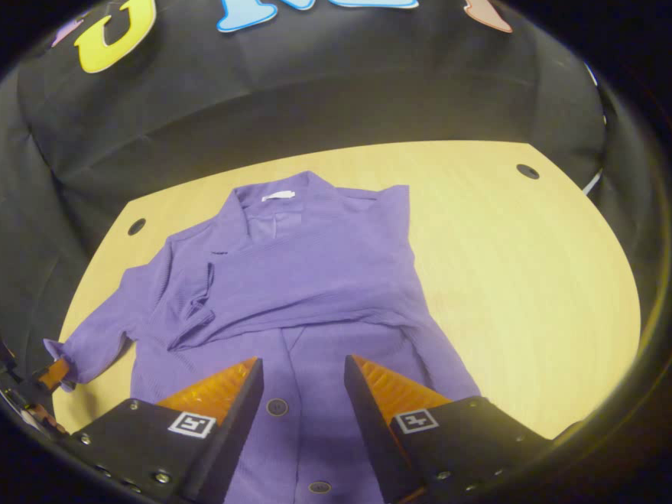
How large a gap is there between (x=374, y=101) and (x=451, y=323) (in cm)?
44.6

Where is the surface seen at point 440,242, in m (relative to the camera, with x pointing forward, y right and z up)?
(0.301, 0.138, 0.014)

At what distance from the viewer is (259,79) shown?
328 mm

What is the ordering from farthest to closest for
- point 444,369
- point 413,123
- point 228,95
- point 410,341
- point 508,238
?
point 413,123 → point 228,95 → point 508,238 → point 410,341 → point 444,369

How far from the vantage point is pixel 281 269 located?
0.908 ft

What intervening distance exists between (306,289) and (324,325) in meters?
0.046

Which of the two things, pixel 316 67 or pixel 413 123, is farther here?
pixel 413 123

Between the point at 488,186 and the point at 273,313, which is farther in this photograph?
the point at 488,186

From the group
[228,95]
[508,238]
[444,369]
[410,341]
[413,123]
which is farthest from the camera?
[413,123]

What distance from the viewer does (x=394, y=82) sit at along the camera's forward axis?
0.351 m

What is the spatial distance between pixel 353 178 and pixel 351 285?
0.820 feet

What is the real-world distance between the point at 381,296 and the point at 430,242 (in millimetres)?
118

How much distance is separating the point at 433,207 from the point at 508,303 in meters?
0.190

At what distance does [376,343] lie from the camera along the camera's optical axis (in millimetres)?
222

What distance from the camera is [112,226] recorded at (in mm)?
458

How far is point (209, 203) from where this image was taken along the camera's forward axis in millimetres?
432

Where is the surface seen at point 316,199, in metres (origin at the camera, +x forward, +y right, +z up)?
(0.357, -0.028, 0.089)

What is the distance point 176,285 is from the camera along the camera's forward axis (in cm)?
27.1

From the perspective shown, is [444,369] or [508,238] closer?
[444,369]

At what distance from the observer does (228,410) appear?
75 millimetres

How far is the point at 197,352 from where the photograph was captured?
22.7 cm

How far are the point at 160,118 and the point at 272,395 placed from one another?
24.07 inches

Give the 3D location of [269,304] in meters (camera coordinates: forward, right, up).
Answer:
(0.236, -0.066, -0.061)
